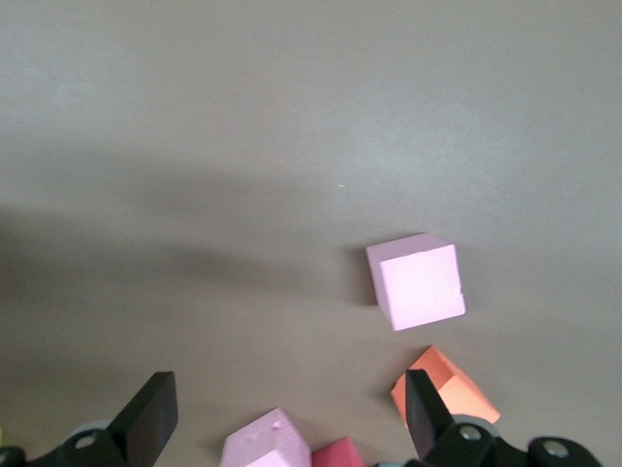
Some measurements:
### What distance is the orange block located at [451, 387] from the camera at?
A: 586 millimetres
B: 326 millimetres
C: 181 millimetres
B: 326 millimetres

### Distance of the spot at [585, 273] from the lens?
A: 768 millimetres
B: 370 millimetres
C: 1594 millimetres
B: 370 millimetres

### What depth would a depth sensor at the camera report for the spot at [405, 228]?
A: 165 millimetres
B: 358 millimetres
B: 358 millimetres

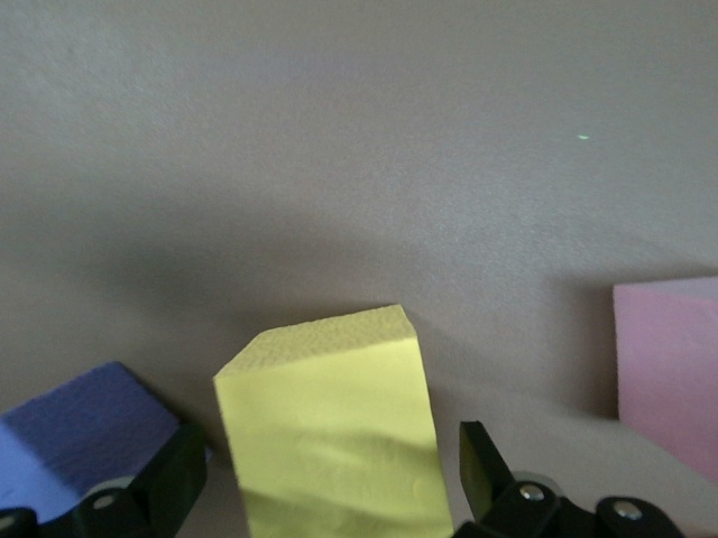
### What distance is the spot at [121, 261] from the camera at?
A: 369 millimetres
B: 176 millimetres
B: 176 millimetres

### Distance of the spot at [198, 154] from the lens?
A: 173 millimetres
B: 121 millimetres
A: 173 millimetres

### What depth would a depth sensor at the camera report for the yellow block located at [331, 436]?
A: 114 millimetres
B: 243 millimetres
C: 25 millimetres
D: 53 millimetres
A: 114 millimetres

